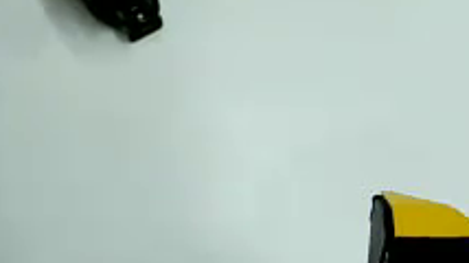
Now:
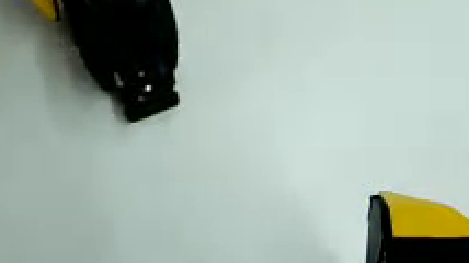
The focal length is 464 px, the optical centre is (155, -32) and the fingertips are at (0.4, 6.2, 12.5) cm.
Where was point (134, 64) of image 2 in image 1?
[129, 2]
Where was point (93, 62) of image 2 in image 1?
[96, 11]
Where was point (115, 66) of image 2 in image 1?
[116, 6]
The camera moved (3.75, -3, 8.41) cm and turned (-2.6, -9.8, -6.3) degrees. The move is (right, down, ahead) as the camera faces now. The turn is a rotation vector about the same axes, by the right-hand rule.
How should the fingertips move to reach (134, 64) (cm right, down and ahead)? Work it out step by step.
Match in image 1: (129, 2)
Lens distortion: small
Without the rotation = (129, 2) rotated by (2.6, 9.8, 6.3) degrees = (206, -18)
Parallax in y = -18 - 64 = -82 px
Pixels from centre = -18 - (-32) = 14 px
Depth = (focal length · move down - pixels from centre · move ahead) / parallax = (464 · (-3) - 14 · 8.41) / (-82) = (-1392 - 117.74) / (-82) = -1509.74 / (-82) = 18.4 cm
Right of the camera = (x - centre x) · depth / focal length = (134 - 155) · 18.4 / 464 = -0.8 cm
Down from the camera = (y - centre y) · depth / focal length = (64 - (-32)) · 18.4 / 464 = 3.8 cm
From the fingertips = (right, down, depth) - fingertips = (-0.8, 3.8, 18.4) - (0.4, 6.2, 12.5) = (-1.2, -2.4, 5.9) cm
Is that point where the fingertips would close? no
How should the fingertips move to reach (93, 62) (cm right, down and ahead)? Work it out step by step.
Match in image 1: (96, 11)
Lens distortion: small
Without the rotation = (96, 11) rotated by (2.6, 9.8, 6.3) degrees = (172, -13)
Parallax in x = 172 - 93 = 79 px
Pixels from centre = 172 - 155 = 17 px
Depth = (focal length · move right - pixels from centre · move ahead) / parallax = (464 · 3.75 - 17 · 8.41) / 79 = (1740 - 142.97) / 79 = 1597.03 / 79 = 20.2 cm
Right of the camera = (x - centre x) · depth / focal length = (93 - 155) · 20.2 / 464 = -2.7 cm
Down from the camera = (y - centre y) · depth / focal length = (62 - (-32)) · 20.2 / 464 = 4.1 cm
From the fingertips = (right, down, depth) - fingertips = (-2.7, 4.1, 20.2) - (0.4, 6.2, 12.5) = (-3.1, -2.1, 7.7) cm
Is that point where the fingertips would close? no
